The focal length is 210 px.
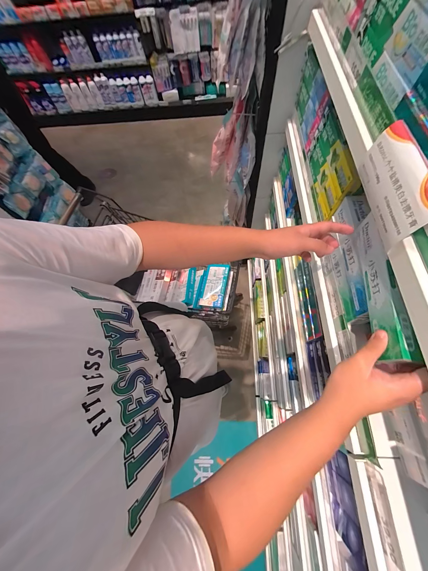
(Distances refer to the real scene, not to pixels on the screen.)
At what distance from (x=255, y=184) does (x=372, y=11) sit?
25.17 inches

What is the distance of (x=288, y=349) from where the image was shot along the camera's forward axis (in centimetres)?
78.3

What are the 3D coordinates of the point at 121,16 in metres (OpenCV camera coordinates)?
(-0.753, -2.185, 1.711)

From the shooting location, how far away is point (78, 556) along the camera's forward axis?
157 mm

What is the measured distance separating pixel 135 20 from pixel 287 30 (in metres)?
2.17

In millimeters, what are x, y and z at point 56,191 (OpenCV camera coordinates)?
(-1023, -610, 1365)

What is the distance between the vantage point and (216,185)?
1.93 meters

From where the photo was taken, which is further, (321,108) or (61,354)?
(321,108)

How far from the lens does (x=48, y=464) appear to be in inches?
6.60

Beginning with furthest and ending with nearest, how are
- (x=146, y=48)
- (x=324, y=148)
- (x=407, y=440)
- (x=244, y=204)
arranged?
1. (x=146, y=48)
2. (x=244, y=204)
3. (x=324, y=148)
4. (x=407, y=440)

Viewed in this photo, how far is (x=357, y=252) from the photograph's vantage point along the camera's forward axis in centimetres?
38.0

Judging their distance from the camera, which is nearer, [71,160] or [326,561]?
[326,561]

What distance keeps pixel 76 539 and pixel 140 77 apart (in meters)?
2.98

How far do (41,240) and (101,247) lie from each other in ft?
0.25

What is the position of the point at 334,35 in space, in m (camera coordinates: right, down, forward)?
(0.235, -0.487, 0.410)

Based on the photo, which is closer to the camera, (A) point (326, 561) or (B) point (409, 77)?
(B) point (409, 77)

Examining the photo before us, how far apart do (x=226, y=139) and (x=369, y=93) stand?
538 millimetres

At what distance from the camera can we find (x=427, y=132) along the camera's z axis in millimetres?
240

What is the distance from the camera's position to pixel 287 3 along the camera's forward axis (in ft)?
1.59

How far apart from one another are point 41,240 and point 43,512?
258 millimetres

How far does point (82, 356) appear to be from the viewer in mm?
228

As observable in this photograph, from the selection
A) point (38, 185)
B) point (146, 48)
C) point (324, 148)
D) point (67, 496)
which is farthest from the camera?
point (146, 48)

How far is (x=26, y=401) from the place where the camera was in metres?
0.18
